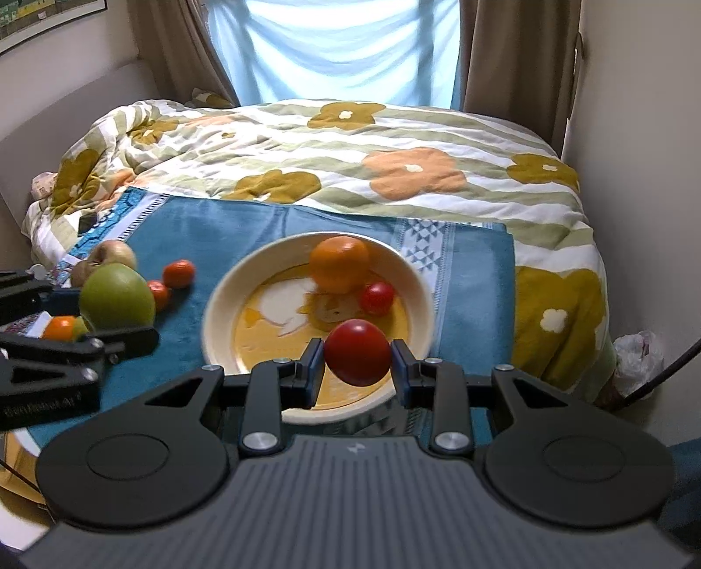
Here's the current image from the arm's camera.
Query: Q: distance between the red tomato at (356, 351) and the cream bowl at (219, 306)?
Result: about 201 mm
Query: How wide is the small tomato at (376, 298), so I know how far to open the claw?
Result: about 30 mm
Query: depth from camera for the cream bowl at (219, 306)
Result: about 287 mm
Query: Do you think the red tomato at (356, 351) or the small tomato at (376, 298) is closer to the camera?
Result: the red tomato
